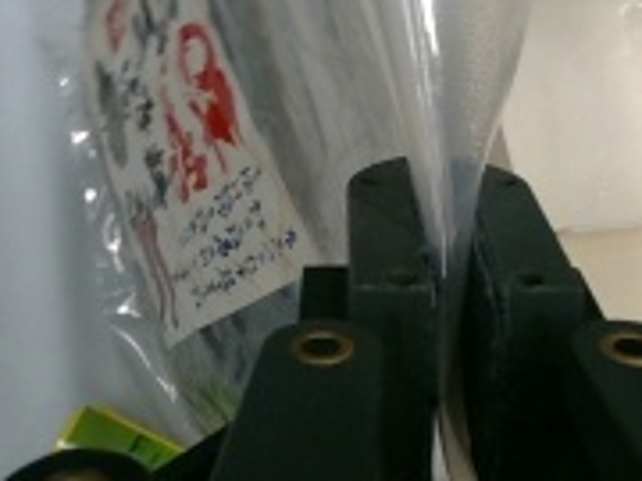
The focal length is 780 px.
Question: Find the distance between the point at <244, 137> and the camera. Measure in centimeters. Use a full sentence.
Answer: The point at <244, 137> is at a depth of 17.1 centimeters.

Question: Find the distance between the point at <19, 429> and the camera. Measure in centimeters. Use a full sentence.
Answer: The point at <19, 429> is at a depth of 28.5 centimeters.

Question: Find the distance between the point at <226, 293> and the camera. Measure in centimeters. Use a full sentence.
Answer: The point at <226, 293> is at a depth of 18.7 centimeters.

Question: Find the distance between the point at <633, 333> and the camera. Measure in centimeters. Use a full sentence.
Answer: The point at <633, 333> is at a depth of 7.2 centimeters.

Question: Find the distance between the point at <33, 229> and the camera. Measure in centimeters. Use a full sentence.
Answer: The point at <33, 229> is at a depth of 30.5 centimeters.

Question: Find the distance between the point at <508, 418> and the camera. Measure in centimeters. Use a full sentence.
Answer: The point at <508, 418> is at a depth of 7.9 centimeters.

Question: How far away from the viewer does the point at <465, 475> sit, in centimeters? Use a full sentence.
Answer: The point at <465, 475> lies at roughly 8.9 centimeters from the camera.

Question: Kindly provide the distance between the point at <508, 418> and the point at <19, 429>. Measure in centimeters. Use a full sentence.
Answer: The straight-line distance between the point at <508, 418> and the point at <19, 429> is 24.5 centimeters.

